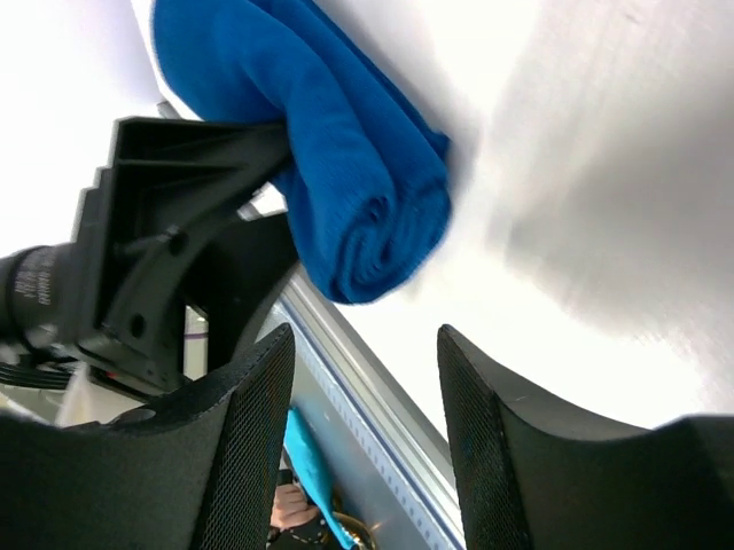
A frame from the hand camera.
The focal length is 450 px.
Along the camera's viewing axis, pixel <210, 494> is seven centimetres out.
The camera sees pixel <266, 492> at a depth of ten centimetres.
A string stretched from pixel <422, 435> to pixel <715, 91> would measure twenty-eight centimetres.
